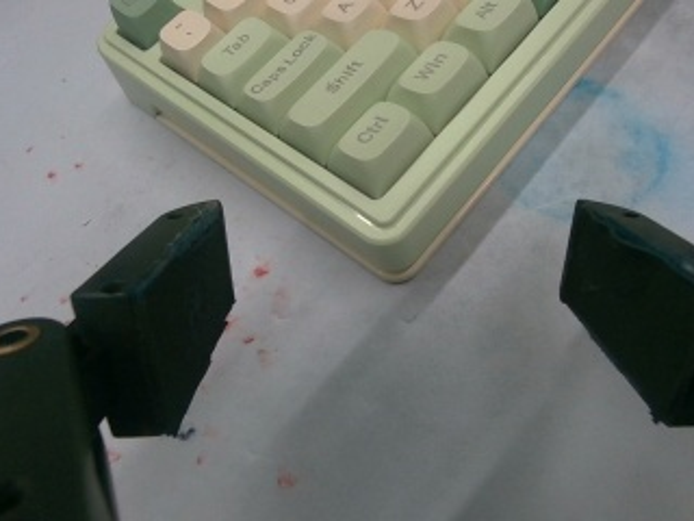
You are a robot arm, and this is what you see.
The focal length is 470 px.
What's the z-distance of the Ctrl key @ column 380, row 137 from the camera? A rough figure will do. 4 inches
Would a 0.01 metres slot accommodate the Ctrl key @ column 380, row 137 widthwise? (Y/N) N
